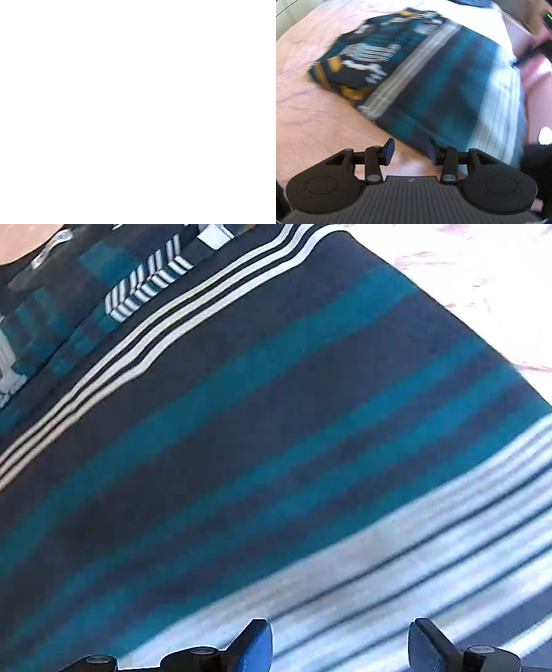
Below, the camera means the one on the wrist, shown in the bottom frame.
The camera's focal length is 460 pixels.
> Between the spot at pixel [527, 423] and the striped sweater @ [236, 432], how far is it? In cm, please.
15.9 cm
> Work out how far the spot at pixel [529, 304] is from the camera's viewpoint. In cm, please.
About 26.6 cm.
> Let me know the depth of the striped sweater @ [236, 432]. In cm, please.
Roughly 26.4 cm.
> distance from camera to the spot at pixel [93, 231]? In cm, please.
The camera is 44.1 cm from the spot at pixel [93, 231].
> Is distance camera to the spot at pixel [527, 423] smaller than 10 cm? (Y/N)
N.
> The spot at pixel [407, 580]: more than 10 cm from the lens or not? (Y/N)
Y.
